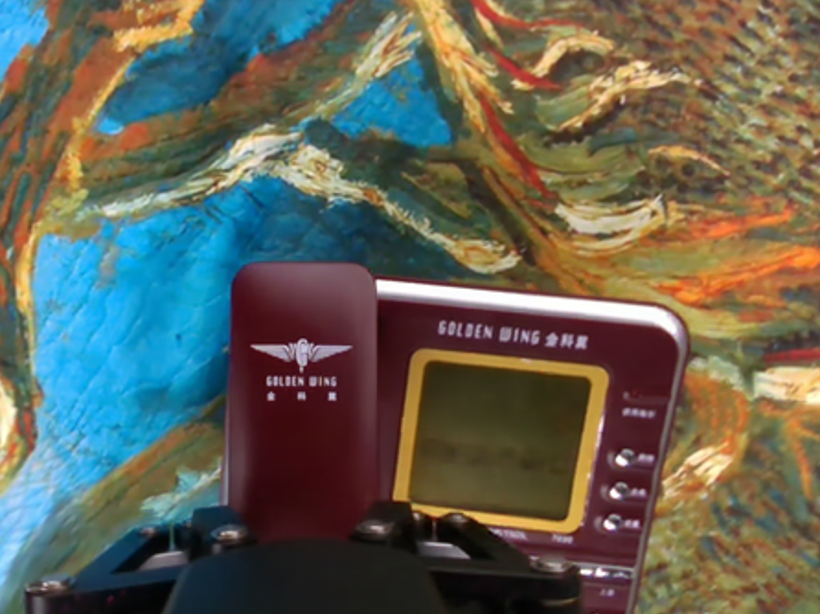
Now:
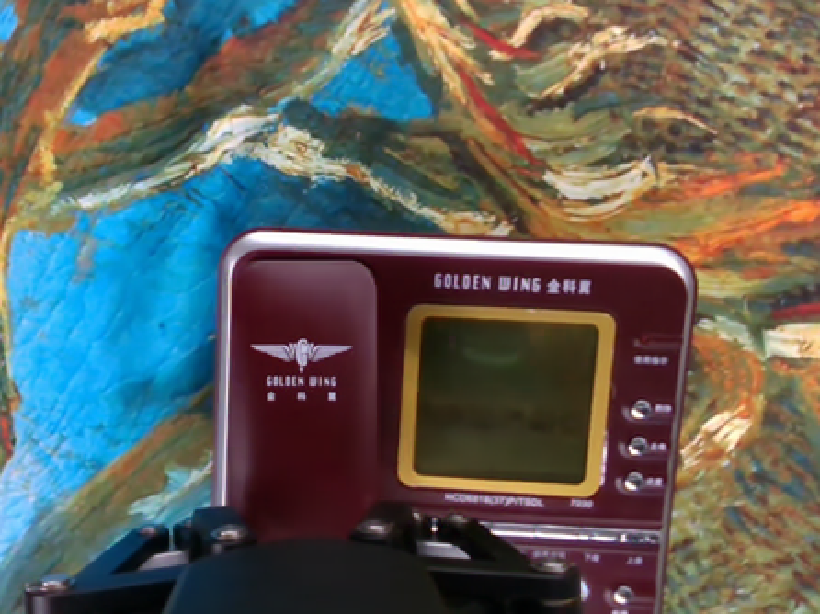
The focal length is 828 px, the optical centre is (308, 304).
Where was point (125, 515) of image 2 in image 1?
[138, 511]
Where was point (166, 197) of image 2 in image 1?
[187, 211]
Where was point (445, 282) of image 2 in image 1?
[449, 329]
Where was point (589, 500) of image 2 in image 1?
[569, 536]
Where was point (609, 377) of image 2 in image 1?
[598, 426]
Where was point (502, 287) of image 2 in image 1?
[503, 338]
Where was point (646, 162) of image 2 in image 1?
[656, 201]
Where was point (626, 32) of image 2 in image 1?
[649, 67]
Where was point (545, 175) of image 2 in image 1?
[556, 208]
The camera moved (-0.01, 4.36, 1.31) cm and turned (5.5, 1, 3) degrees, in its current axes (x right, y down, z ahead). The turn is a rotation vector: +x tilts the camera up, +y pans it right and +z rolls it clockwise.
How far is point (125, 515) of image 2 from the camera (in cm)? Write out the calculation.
Same point in image 1: (138, 511)
Lens distortion: small
Without the rotation = (138, 511) rotated by (-5.5, -1, -3) degrees = (131, 608)
Parallax in y = 608 − 515 = 93 px
Pixels from centre = 608 − 304 = 304 px
Depth = (focal length × move down − pixels from centre × move ahead) / parallax = (828 × 4.36 − 304 × 1.31) / 93 = (3610.08 − 398.24) / 93 = 3211.84 / 93 = 34.5 cm
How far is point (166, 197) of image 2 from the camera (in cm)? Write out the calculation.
Same point in image 1: (187, 211)
Lens distortion: small
Without the rotation = (187, 211) rotated by (-5.5, -1, -3) degrees = (170, 297)
Parallax in y = 297 − 197 = 100 px
Pixels from centre = 297 − 304 = -7 px
Depth = (focal length × move down − pixels from centre × move ahead) / parallax = (828 × 4.36 − (-7) × 1.31) / 100 = (3610.08 − (-9.17)) / 100 = 3619.25 / 100 = 36.2 cm
